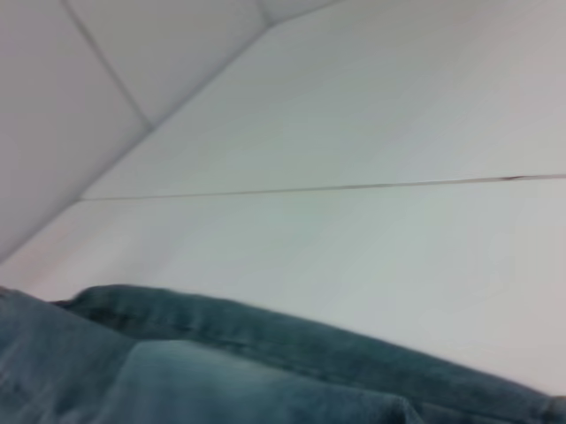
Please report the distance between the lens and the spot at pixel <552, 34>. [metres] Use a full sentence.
In camera coordinates, the spot at pixel <552, 34> has a depth of 0.570 meters.

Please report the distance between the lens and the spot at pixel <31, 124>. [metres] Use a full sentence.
In camera coordinates, the spot at pixel <31, 124> has a depth of 0.828 meters.

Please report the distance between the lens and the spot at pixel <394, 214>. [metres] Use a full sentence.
In camera coordinates, the spot at pixel <394, 214> has a depth of 0.454 meters.

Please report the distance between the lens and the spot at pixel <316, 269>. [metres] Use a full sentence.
In camera coordinates, the spot at pixel <316, 269> has a depth of 0.444 meters.

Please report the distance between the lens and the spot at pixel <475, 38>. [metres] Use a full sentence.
In camera coordinates, the spot at pixel <475, 38> has a depth of 0.651 meters.

